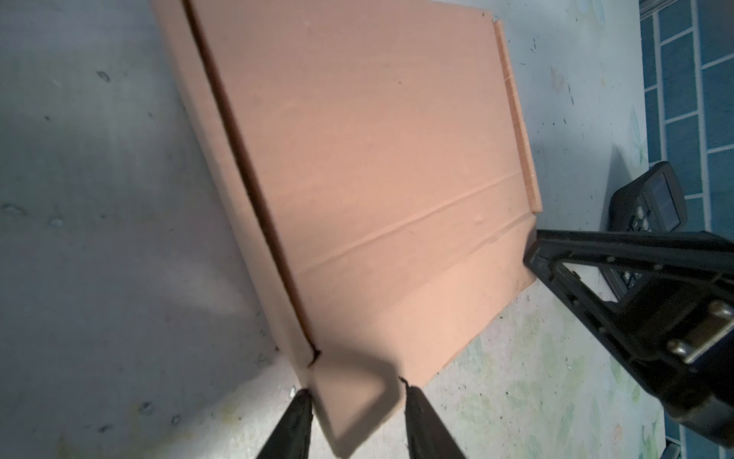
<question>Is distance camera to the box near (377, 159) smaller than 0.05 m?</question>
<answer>Nope</answer>
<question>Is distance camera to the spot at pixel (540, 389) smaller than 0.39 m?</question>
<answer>Yep</answer>
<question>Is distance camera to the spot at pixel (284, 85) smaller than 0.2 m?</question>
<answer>Yep</answer>
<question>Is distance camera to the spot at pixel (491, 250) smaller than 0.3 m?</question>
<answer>Yep</answer>
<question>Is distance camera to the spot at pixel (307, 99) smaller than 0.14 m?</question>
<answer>Yep</answer>
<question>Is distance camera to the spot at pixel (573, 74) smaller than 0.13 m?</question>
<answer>Nope</answer>
